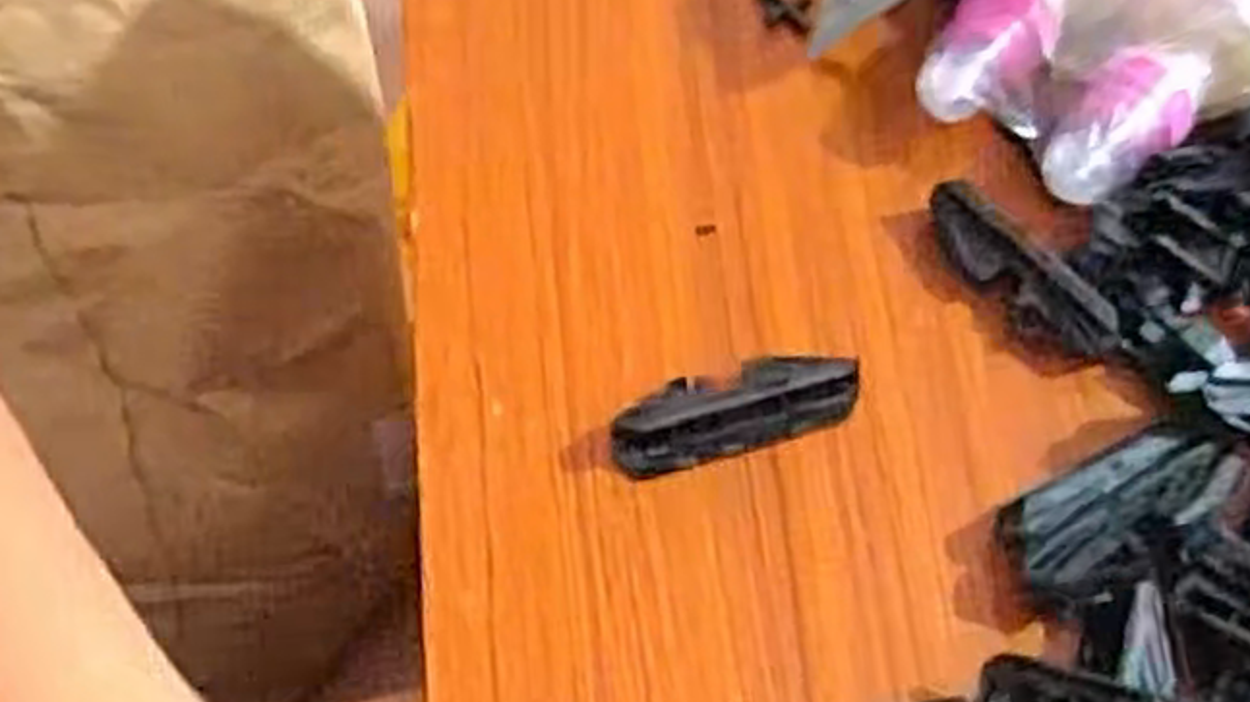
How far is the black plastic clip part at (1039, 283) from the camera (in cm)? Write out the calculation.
Edges: (931, 197), (1126, 357)
Actual span ~ 7.6 cm
Apparent span = sqrt((1126 - 931)**2 + (357 - 197)**2) = 252 px
Focal length ~ 1450 px
Depth = focal length * actual span / apparent span = 1450 * 7.6 / 252 = 43.7 cm
